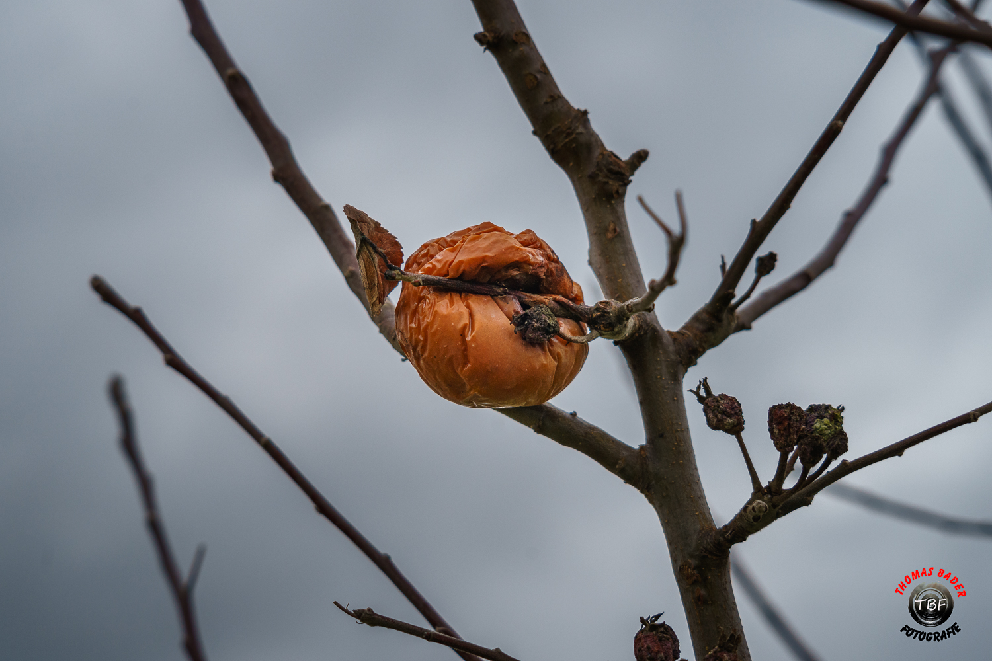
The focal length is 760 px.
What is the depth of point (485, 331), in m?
0.241
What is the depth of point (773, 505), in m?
0.214
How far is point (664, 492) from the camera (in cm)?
27.1
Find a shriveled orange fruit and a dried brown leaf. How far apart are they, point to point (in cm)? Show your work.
Shriveled orange fruit: pixel (483, 322), depth ≈ 24.3 cm
Dried brown leaf: pixel (373, 257), depth ≈ 23.4 cm
Difference in the image plane ≈ 3.9 cm
Depth difference = 24.3 − 23.4 = 0.9 cm
Straight-line distance = √(difference in the image plane² + depth difference²) = √(3.9² + 0.9²) = 4.0 cm
